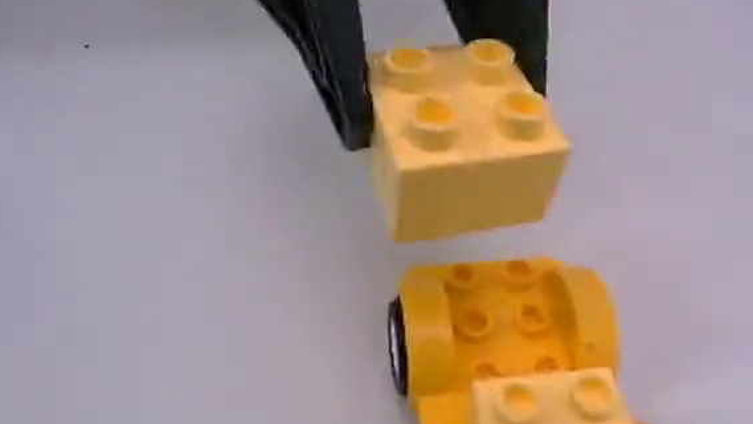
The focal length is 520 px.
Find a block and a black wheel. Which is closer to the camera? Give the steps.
Block: pixel (470, 146), depth ≈ 9.0 cm
Black wheel: pixel (391, 318), depth ≈ 14.5 cm
Depths: 9.0 < 14.5
Answer: block
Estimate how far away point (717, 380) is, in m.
0.161
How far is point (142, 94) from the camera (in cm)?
23.3
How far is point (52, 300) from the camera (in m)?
0.167
